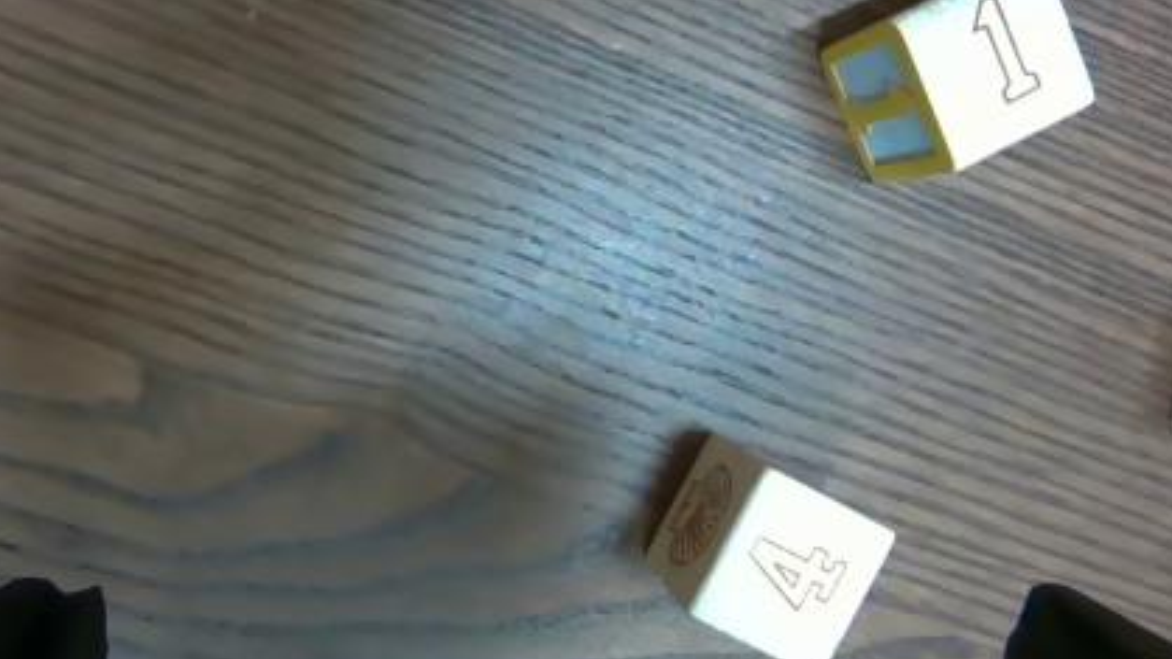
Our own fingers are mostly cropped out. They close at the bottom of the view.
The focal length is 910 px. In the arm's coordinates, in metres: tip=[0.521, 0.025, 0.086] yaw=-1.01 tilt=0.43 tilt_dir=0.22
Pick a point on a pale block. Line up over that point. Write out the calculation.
Pale block: pixel (769, 553)
Where the gripper would land: (447, 461)
Error right in the picture ≈ 0.056 m
Error up in the picture ≈ -0.013 m
Picture right, in the arm's axes = (cos(yaw), sin(yaw)) = (cos(-1.01), sin(-1.01)) = (0.532, -0.847)
Picture up, in the arm's axes = (-sin(yaw), cos(yaw)) = (0.847, 0.532)
Move = error right × picture right + error up × picture up = 0.056 × (0.532, -0.847) + (-0.013) × (0.847, 0.532) = (0.019, -0.054) m
Goal = tip + move = (0.521, 0.025) + (0.019, -0.054) = (0.540, -0.029) m
Length of the move = √(0.019² + (-0.054)²) = 0.057 m
Lined up before the move (within 0.02 m)? 0.057 ≥ 0.02, so no
